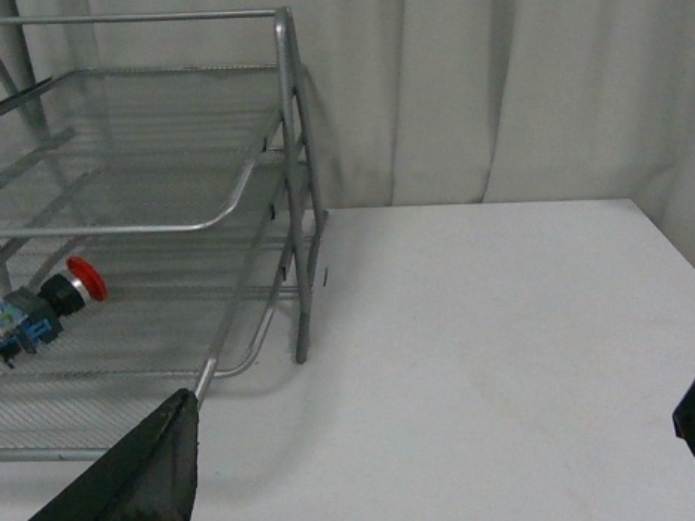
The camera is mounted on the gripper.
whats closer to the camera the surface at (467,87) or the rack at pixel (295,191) The rack at pixel (295,191).
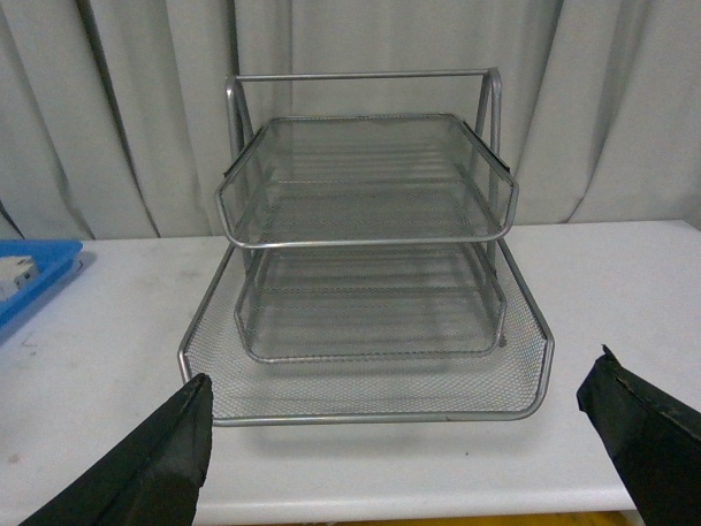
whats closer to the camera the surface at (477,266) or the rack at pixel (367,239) The rack at pixel (367,239).
